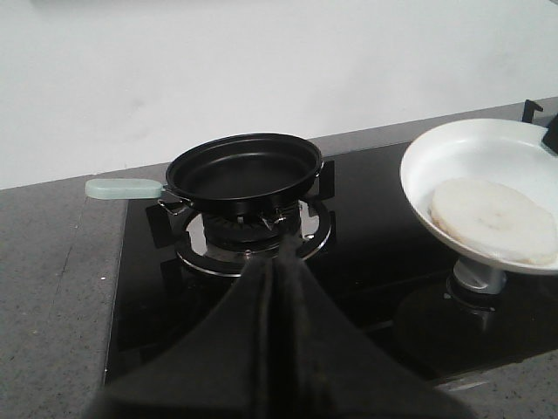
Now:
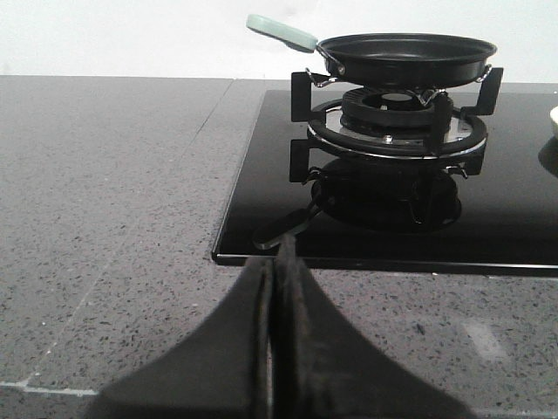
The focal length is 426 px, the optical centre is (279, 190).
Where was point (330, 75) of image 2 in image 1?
[183, 203]
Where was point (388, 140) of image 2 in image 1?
[248, 256]
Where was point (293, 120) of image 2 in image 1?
[157, 247]
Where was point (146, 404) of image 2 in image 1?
on the gripper
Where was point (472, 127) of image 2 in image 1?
[319, 217]
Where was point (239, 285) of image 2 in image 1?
on the gripper
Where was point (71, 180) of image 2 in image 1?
out of view
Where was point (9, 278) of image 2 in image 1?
out of view
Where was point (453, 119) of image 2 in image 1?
[303, 204]
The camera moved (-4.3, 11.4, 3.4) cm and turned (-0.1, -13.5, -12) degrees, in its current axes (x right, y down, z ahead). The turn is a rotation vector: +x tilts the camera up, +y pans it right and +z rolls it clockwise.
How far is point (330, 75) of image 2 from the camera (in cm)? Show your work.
In image 1: (183, 203)
Lens distortion: small
With the camera's turn undone = (183, 203) rotated by (0.1, 13.5, 12) degrees = (284, 193)
Parallax in y = 193 - 75 = 118 px
Pixels from centre = 193 - 190 = 3 px
Depth = (focal length × move down - pixels from centre × move ahead) / parallax = (426 × 11.4 - 3 × 3.4) / 118 = (4856.4 - 10.2) / 118 = 4846.2 / 118 = 41.1 cm
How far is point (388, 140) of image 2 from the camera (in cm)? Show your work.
In image 1: (248, 256)
Lens distortion: small
With the camera's turn undone = (248, 256) rotated by (0.1, 13.5, 12) degrees = (335, 258)
Parallax in y = 258 - 140 = 118 px
Pixels from centre = 258 - 190 = 68 px
Depth = (focal length × move down - pixels from centre × move ahead) / parallax = (426 × 11.4 - 68 × 3.4) / 118 = (4856.4 - 231.2) / 118 = 4625.2 / 118 = 39.2 cm
